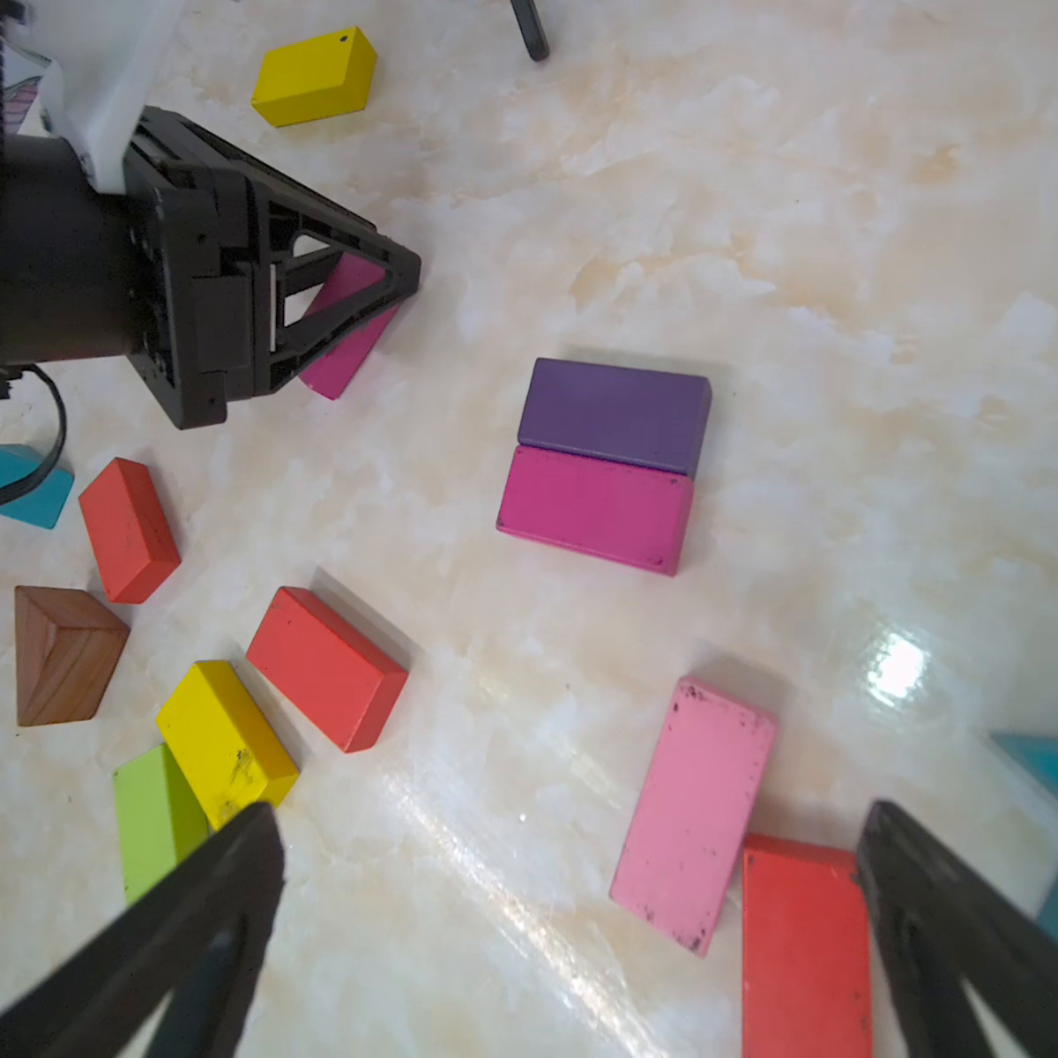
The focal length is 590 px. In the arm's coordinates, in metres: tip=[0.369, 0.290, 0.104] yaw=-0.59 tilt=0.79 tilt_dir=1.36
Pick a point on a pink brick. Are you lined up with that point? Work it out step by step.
Pink brick: at (719, 736)
Where the gripper would land, going straight down: (668, 774)
Error right in the picture ~ 0.015 m
Error up in the picture ~ 0.010 m
Picture right, in the arm's axes = (cos(yaw), sin(yaw)) = (cos(-0.59), sin(-0.59)) = (0.831, -0.556)
Picture up, in the arm's axes = (-sin(yaw), cos(yaw)) = (0.556, 0.831)
Move = error right * picture right + error up * picture up = 0.015 * (0.831, -0.556) + 0.010 * (0.556, 0.831) = (0.018, 0.000) m
Target = tip + move = (0.369, 0.290) + (0.018, 0.000) = (0.387, 0.290) m
Distance to move = sqrt(0.018**2 + 0.000**2) = 0.018 m
Lined up (within 0.02 m)? 0.018 < 0.02, so yes
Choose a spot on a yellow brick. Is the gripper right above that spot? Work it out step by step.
Yellow brick: at (237, 765)
Where the gripper would land, going straight down: (668, 774)
Error right in the picture ~ -0.161 m
Error up in the picture ~ -0.007 m
Picture right, in the arm's axes = (cos(yaw), sin(yaw)) = (cos(-0.59), sin(-0.59)) = (0.831, -0.556)
Picture up, in the arm's axes = (-sin(yaw), cos(yaw)) = (0.556, 0.831)
Move = error right * picture right + error up * picture up = -0.161 * (0.831, -0.556) + (-0.007) * (0.556, 0.831) = (-0.138, 0.084) m
Target = tip + move = (0.369, 0.290) + (-0.138, 0.084) = (0.231, 0.374) m
Distance to move = sqrt((-0.138)**2 + 0.084**2) = 0.162 m
Lined up (within 0.02 m)? 0.162 >= 0.02, so no
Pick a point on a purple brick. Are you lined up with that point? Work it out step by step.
Purple brick: at (607, 413)
Where the gripper would land, going straight down: (668, 774)
Error right in the picture ~ -0.015 m
Error up in the picture ~ 0.102 m
Picture right, in the arm's axes = (cos(yaw), sin(yaw)) = (cos(-0.59), sin(-0.59)) = (0.831, -0.556)
Picture up, in the arm's axes = (-sin(yaw), cos(yaw)) = (0.556, 0.831)
Move = error right * picture right + error up * picture up = -0.015 * (0.831, -0.556) + 0.102 * (0.556, 0.831) = (0.044, 0.093) m
Target = tip + move = (0.369, 0.290) + (0.044, 0.093) = (0.413, 0.383) m
Distance to move = sqrt(0.044**2 + 0.093**2) = 0.103 m
Lined up (within 0.02 m)? 0.103 >= 0.02, so no
